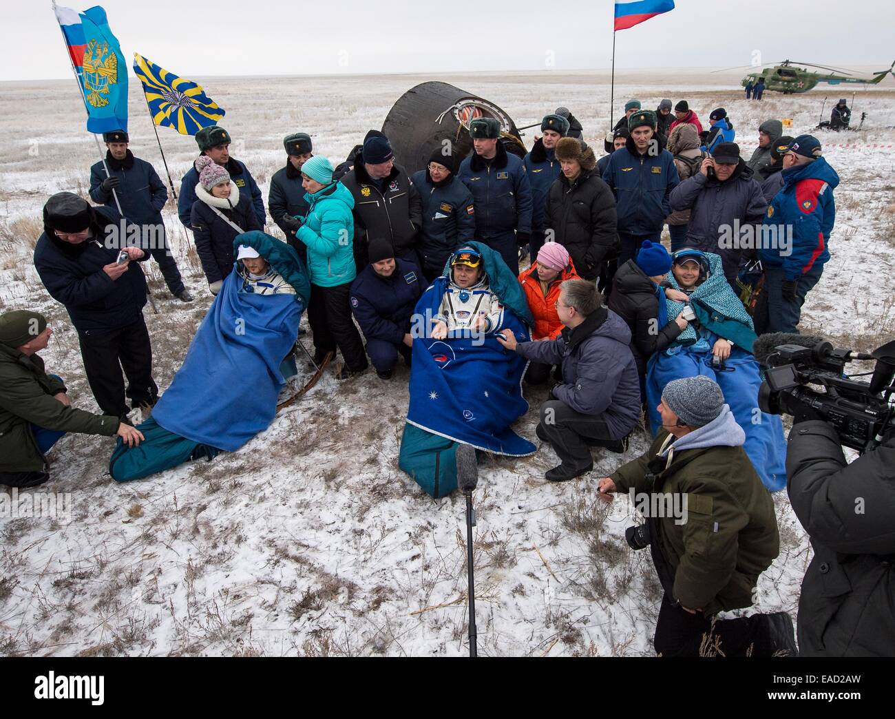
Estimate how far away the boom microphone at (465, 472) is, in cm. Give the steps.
Edges: (465, 444), (466, 494)
Actual span parallel to the image plane ≈ 24.6 cm
Apparent span = √((466 - 465)² + (494 - 444)²) = 50 px
Focal length ≈ 520 px
Depth = focal length × actual span / apparent span = 520 × 24.6 / 50 = 255.8 cm
